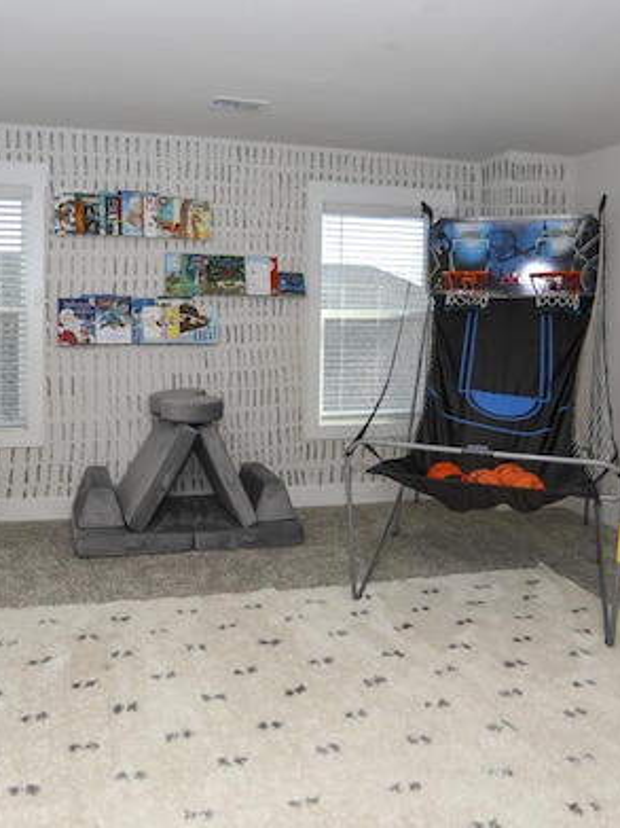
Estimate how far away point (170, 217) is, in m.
4.355
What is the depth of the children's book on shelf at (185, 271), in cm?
441.4
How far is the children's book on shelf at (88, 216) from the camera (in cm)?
423.8
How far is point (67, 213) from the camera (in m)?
4.211
